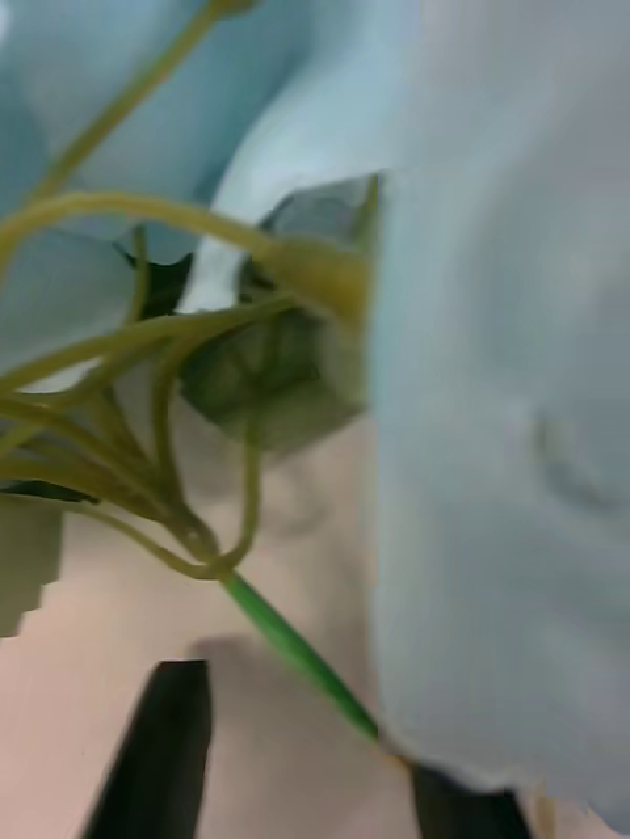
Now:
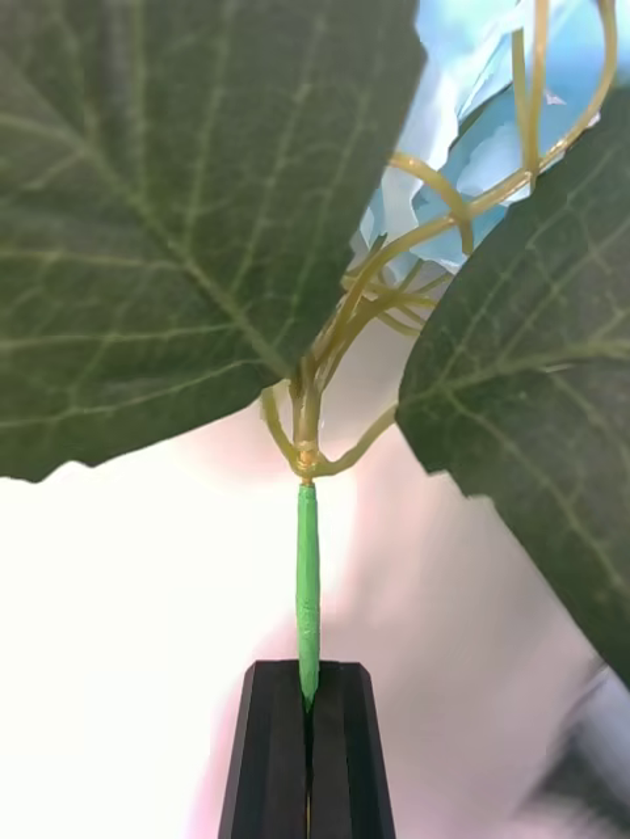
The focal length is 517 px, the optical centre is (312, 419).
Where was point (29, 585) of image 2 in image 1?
out of view
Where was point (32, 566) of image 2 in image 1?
out of view
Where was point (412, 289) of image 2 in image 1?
out of view
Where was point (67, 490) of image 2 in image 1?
out of view
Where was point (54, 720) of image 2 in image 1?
out of view
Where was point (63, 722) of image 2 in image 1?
out of view
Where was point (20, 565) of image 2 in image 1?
out of view
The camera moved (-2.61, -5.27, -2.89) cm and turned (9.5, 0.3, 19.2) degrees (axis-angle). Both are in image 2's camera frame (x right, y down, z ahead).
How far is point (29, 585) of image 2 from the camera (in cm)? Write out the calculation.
Same point in image 1: out of view, so can't triangulate
Depth ≈ 11.8 cm
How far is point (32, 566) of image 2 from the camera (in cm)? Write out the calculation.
Same point in image 1: out of view, so can't triangulate
Depth ≈ 11.8 cm
